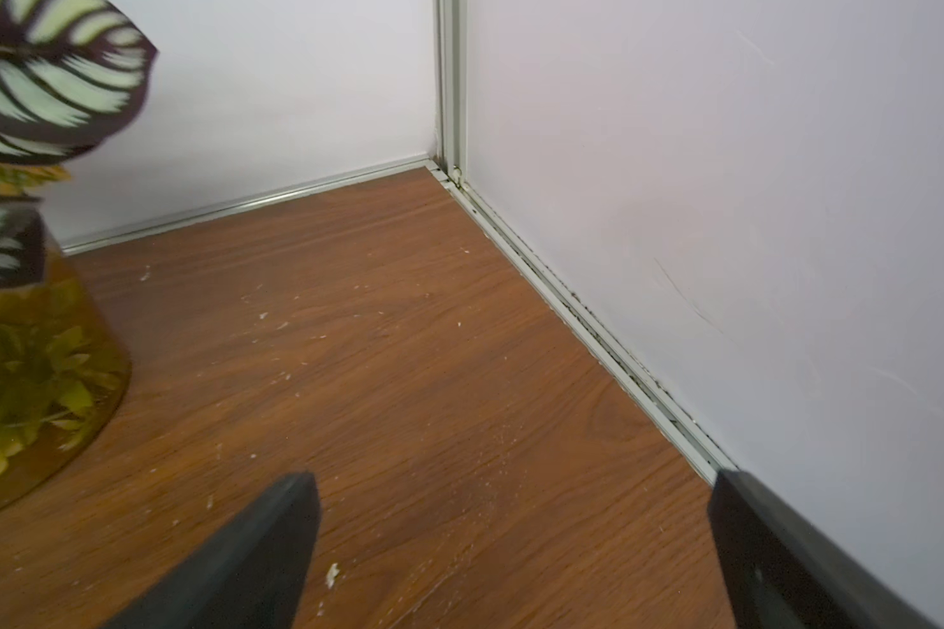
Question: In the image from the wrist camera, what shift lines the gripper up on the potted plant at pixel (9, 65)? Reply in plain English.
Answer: For a straight-on approach to the potted plant at pixel (9, 65), shift the end effector 184 mm left and 76 mm up.

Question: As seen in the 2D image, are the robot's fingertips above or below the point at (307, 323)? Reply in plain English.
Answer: The robot's fingertips appear below the point at (307, 323) in the 2D image.

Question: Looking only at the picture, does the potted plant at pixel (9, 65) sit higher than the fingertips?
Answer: Yes.

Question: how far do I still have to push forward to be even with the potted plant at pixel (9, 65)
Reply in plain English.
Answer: The along-axis distance from the fingertips to the potted plant at pixel (9, 65) works out to 107 mm.

